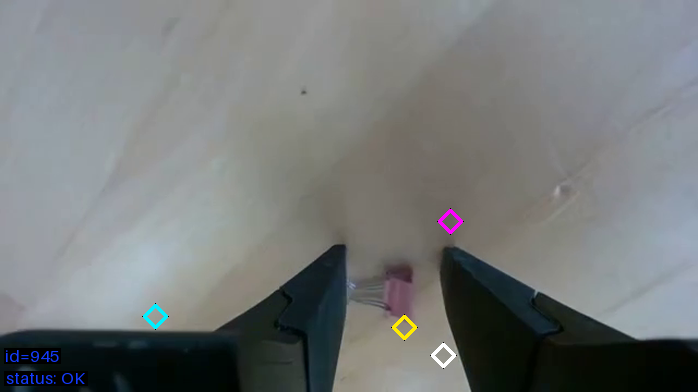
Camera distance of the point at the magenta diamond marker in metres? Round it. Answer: 0.11 m.
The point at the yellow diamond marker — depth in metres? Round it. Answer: 0.13 m.
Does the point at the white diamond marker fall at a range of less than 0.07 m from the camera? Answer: No.
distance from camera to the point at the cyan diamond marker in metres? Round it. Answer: 0.14 m.
